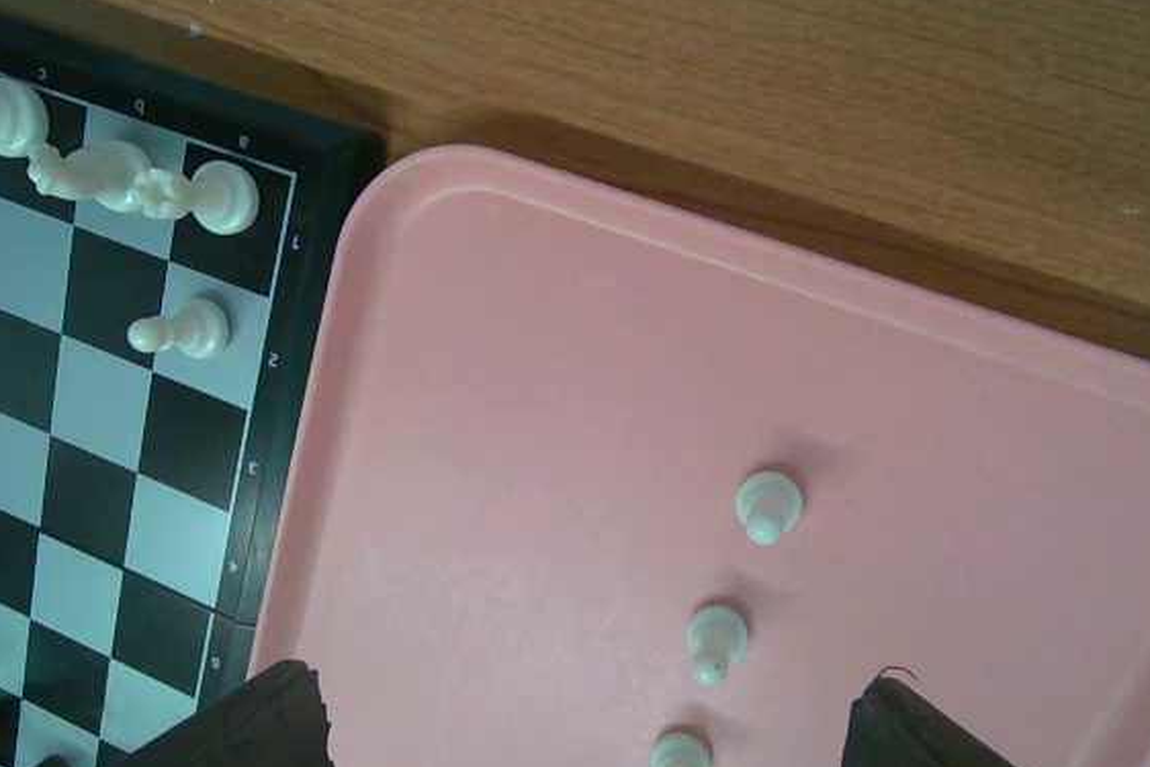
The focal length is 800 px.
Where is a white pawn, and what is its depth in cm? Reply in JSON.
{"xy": [195, 330], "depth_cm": 20.7}
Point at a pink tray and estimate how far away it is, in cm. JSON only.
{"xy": [563, 361], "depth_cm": 20.4}
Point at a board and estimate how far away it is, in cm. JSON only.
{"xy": [107, 475], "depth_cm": 23.3}
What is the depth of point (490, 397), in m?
0.211
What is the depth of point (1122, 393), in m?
0.171
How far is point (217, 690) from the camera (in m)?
0.240
